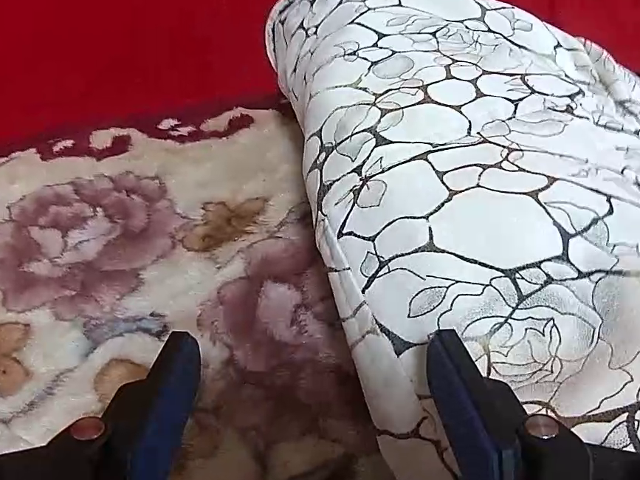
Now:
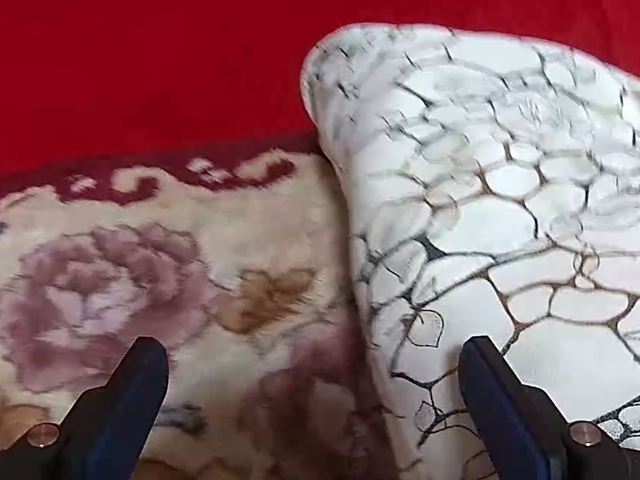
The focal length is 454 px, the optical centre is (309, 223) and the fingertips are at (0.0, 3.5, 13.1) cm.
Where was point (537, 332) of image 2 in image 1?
[467, 196]
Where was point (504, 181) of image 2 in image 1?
[444, 92]
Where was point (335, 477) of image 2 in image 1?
[282, 362]
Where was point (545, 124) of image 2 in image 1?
[483, 50]
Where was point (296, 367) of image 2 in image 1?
[250, 275]
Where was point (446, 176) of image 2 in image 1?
[394, 89]
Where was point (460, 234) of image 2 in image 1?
[405, 129]
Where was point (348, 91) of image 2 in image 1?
[309, 30]
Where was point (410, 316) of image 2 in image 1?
[359, 186]
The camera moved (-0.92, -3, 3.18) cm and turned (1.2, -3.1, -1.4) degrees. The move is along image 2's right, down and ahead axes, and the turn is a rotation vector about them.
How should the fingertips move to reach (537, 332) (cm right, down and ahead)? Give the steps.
In image 1: (467, 196)
Lens distortion: too large to triangulate
Estimated depth ≈ 11.3 cm
Right of the camera ≈ 6.4 cm
Down from the camera ≈ 3.1 cm
From the fingertips = (right, down, depth) - fingertips = (6.4, 3.1, 11.3) - (0.0, 3.5, 13.1) = (6.4, -0.4, -1.8) cm
Would closing now pinch that exact spot? no
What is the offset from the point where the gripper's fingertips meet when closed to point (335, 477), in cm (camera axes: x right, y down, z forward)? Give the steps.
In image 1: (282, 362)
Lens distortion: too large to triangulate
Estimated depth ≈ 15.7 cm
Right of the camera ≈ 1.0 cm
Down from the camera ≈ 9.9 cm
From the fingertips = (right, down, depth) - fingertips = (1.0, 9.9, 15.7) - (0.0, 3.5, 13.1) = (1.0, 6.4, 2.6) cm
Would closing now pinch that exact spot? no
